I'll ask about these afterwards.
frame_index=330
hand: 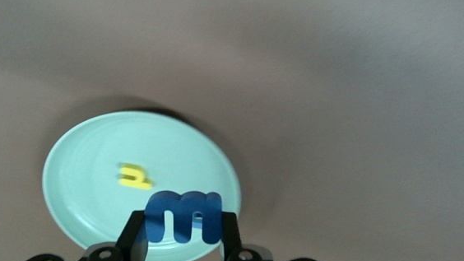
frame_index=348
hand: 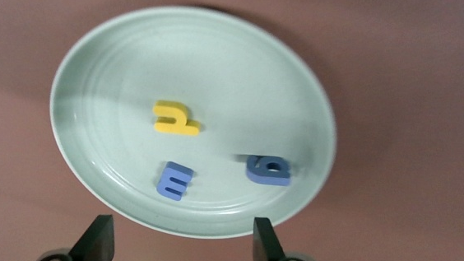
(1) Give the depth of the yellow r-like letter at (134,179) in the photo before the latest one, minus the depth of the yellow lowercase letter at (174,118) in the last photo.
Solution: 10 centimeters
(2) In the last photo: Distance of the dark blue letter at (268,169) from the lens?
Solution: 25 centimeters
